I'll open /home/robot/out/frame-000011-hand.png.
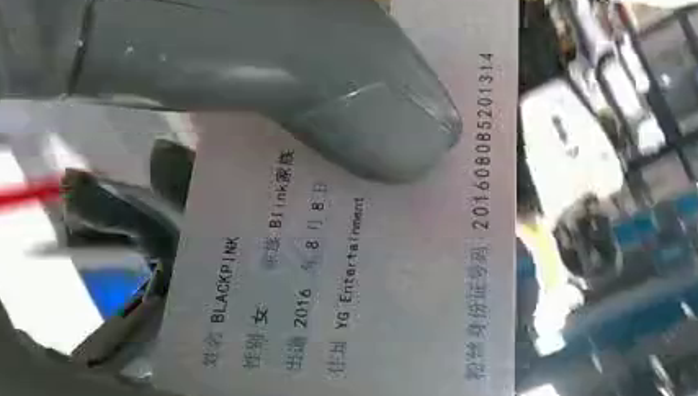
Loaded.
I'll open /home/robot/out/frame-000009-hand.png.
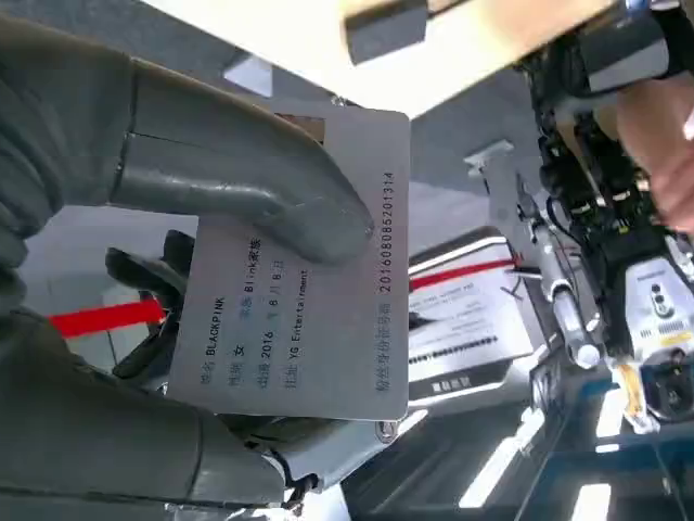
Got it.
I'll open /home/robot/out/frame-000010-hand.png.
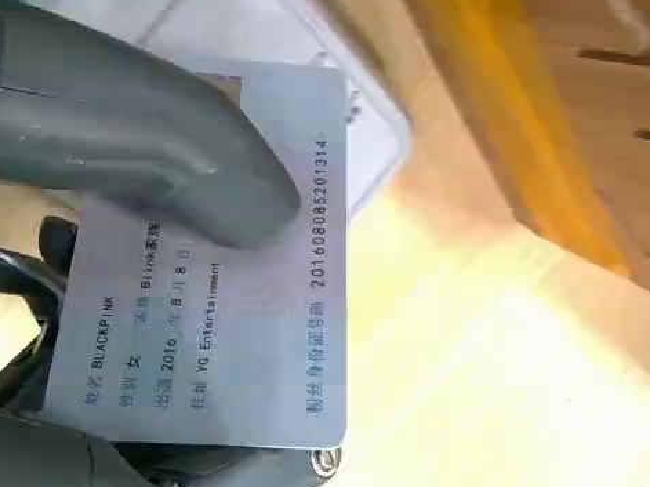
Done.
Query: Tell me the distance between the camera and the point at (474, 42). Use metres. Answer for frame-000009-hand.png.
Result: 0.48 metres or so.
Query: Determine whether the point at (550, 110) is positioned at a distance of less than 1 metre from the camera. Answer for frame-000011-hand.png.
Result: no
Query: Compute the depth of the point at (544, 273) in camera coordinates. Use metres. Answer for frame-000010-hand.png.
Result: Maybe 0.31 metres.
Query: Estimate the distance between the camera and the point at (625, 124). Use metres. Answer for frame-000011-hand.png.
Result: Its depth is about 2.11 metres.
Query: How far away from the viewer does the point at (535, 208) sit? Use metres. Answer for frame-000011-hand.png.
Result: Somewhere near 2.01 metres.
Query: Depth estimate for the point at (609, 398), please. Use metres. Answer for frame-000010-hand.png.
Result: It's about 0.37 metres away.
